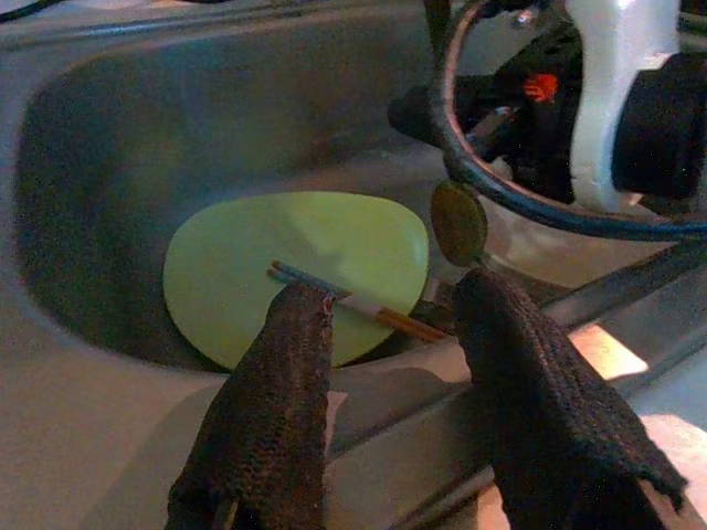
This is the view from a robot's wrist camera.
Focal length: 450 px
the surface at (580, 93) camera range = 15 centimeters
the surface at (583, 301) depth value = 13 centimeters
measured depth of the surface at (363, 158) = 48 centimeters
depth order the surface at (187, 46) vs the surface at (639, 268) - farther = the surface at (187, 46)
Euclidean the surface at (580, 93)–the surface at (487, 454) = 13 centimeters
the surface at (639, 268) → the surface at (187, 46) length = 35 centimeters
